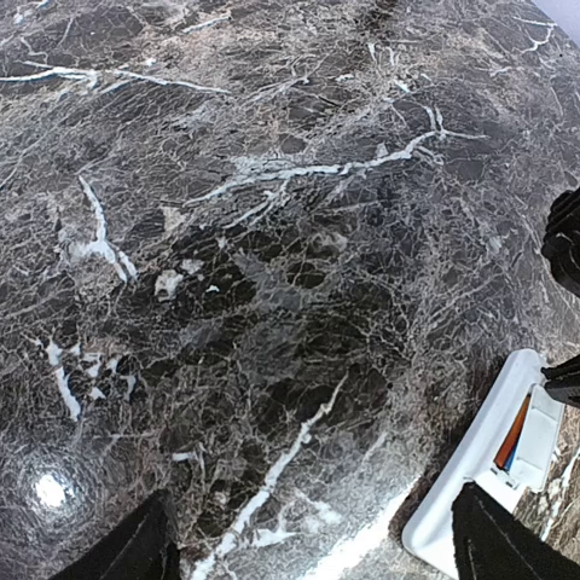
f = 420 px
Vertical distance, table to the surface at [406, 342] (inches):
0.0
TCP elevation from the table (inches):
3.7
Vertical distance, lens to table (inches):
7.7
